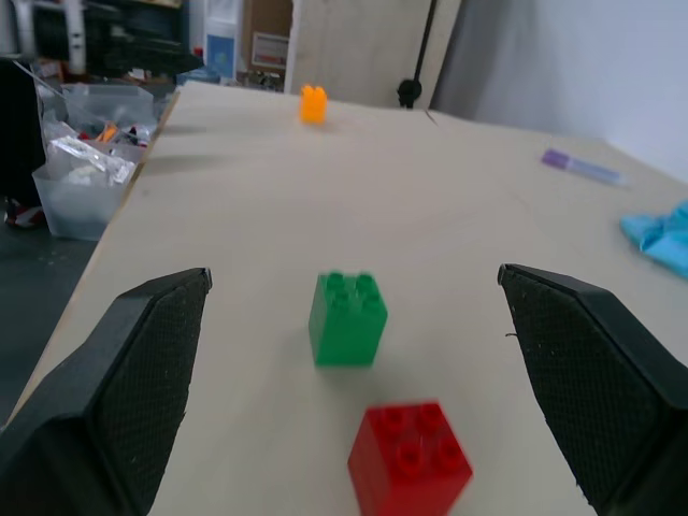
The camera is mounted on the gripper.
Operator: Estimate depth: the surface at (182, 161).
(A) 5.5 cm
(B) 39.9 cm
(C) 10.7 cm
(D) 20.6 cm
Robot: (B)
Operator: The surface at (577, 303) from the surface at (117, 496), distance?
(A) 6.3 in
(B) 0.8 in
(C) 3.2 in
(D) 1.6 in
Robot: (C)
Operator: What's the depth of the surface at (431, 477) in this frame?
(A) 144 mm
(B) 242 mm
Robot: (A)
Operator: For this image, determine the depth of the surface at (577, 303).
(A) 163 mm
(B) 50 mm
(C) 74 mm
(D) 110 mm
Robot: (C)
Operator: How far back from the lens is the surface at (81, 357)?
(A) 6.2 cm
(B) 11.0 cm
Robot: (A)
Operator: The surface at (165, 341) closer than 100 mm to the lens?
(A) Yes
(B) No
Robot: (A)
